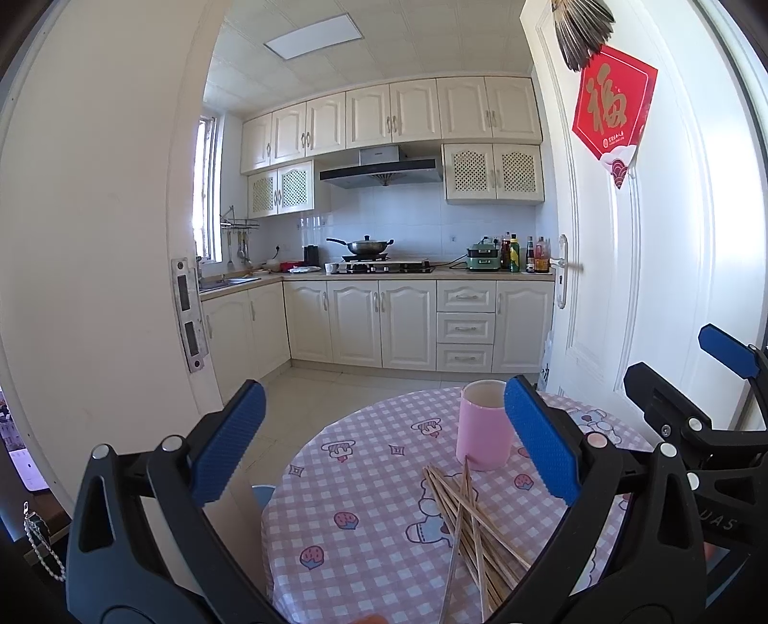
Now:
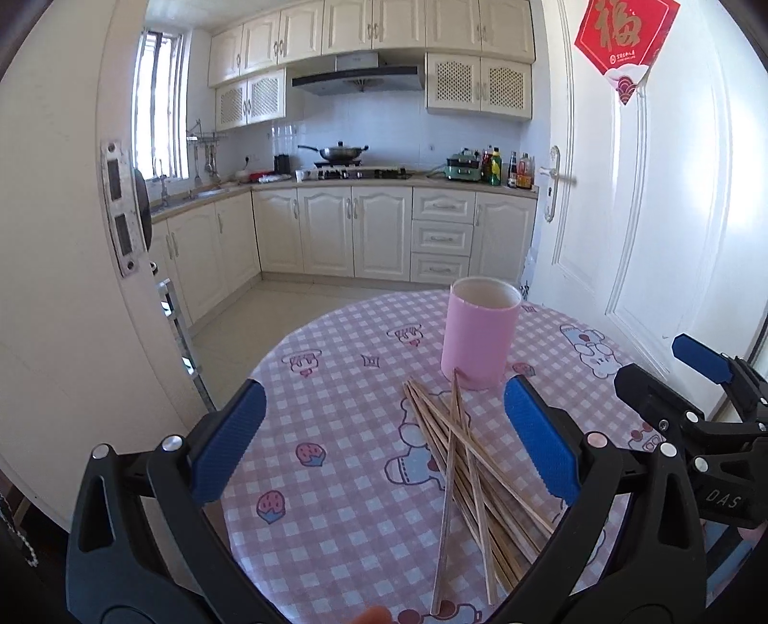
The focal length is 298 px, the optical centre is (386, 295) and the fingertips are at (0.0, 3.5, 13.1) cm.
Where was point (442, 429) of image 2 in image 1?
[453, 501]
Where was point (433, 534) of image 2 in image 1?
[442, 579]
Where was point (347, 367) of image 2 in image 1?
[377, 455]
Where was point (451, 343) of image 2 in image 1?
[463, 435]
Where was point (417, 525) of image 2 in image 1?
[429, 572]
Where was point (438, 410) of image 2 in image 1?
[451, 488]
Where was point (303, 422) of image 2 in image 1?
[340, 497]
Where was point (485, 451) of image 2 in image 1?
[488, 518]
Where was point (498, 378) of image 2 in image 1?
[503, 462]
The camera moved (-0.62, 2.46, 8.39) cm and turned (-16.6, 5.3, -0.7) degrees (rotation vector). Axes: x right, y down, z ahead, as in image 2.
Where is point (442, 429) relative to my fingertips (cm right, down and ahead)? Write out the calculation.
Same point in image 1: (453, 501)
Lens distortion: too large to triangulate
Estimated depth ≈ 26.2 cm
Right of the camera ≈ 5.4 cm
Down from the camera ≈ 12.8 cm
Offset = (right, down, depth) - fingertips = (5.4, 12.8, 26.2) - (0.0, 3.5, 13.1) = (5.4, 9.3, 13.1) cm
Between the fingers? no
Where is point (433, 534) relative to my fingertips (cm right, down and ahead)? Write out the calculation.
Same point in image 1: (442, 579)
Lens distortion: too large to triangulate
Estimated depth ≈ 17.2 cm
Right of the camera ≈ 3.6 cm
Down from the camera ≈ 18.5 cm
Offset = (right, down, depth) - fingertips = (3.6, 18.5, 17.2) - (0.0, 3.5, 13.1) = (3.6, 15.0, 4.1) cm
Between the fingers? no
